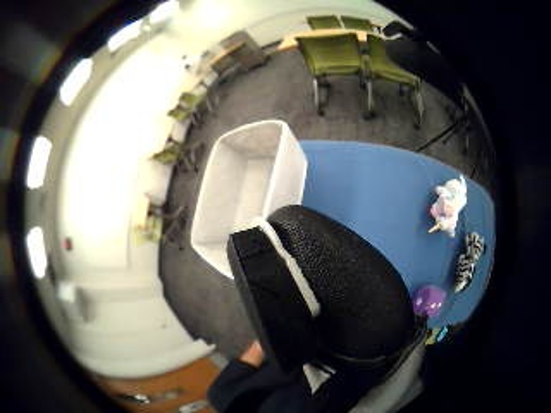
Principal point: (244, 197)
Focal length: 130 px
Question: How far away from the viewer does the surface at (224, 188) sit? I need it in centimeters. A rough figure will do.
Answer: Approx. 40cm.

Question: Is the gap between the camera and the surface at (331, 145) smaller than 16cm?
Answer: No.

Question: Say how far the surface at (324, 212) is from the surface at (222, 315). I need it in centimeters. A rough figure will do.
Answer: Approx. 166cm.

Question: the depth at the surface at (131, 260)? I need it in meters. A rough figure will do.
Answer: Approx. 1.89m.

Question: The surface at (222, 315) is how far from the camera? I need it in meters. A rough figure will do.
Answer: Approx. 1.20m.

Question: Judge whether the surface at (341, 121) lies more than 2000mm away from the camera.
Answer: No.

